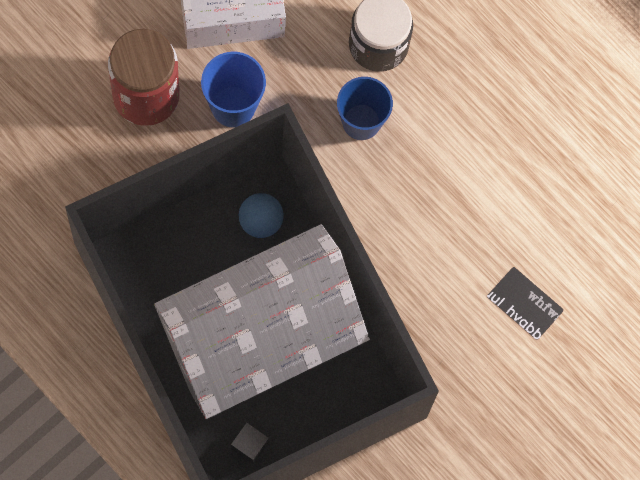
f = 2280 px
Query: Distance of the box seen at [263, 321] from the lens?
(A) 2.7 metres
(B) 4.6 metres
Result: (A) 2.7 metres
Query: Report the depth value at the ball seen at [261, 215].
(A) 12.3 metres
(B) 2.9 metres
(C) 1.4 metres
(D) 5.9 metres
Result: (B) 2.9 metres
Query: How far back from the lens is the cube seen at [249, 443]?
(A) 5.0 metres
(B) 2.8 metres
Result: (B) 2.8 metres
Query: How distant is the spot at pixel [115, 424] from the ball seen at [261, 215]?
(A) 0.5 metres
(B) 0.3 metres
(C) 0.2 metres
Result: (B) 0.3 metres
